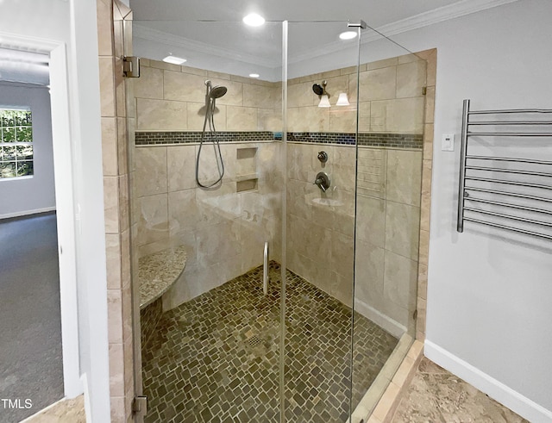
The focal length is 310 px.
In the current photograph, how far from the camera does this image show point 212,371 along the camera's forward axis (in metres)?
1.62

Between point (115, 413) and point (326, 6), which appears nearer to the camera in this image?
point (115, 413)

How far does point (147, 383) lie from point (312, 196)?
4.65ft

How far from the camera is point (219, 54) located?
65.8 inches

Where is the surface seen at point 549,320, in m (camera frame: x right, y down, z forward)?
(1.45, 0.58, 1.64)

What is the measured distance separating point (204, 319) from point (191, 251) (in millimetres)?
374

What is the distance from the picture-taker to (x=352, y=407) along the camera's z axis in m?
1.71

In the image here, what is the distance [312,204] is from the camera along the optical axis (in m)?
2.09

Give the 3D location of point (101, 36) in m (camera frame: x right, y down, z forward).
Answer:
(-0.67, -0.67, 1.18)

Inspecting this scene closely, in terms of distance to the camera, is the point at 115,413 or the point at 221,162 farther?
the point at 221,162

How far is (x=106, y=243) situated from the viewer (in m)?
1.28

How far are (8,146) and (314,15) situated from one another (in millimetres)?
6497

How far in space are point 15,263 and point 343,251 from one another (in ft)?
13.5

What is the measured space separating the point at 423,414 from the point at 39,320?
3.05 meters

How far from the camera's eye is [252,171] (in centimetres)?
176

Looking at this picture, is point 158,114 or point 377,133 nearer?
point 158,114

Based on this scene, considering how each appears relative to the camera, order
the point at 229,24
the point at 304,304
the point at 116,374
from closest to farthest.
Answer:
the point at 116,374, the point at 229,24, the point at 304,304

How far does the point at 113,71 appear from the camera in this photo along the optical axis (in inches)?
47.9

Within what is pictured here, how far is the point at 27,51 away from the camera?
61.4 inches

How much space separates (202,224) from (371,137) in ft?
4.02

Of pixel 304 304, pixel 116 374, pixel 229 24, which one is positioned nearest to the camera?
pixel 116 374

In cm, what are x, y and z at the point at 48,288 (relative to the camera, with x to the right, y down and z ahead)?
(-239, 81, 325)

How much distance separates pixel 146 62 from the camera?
4.83ft
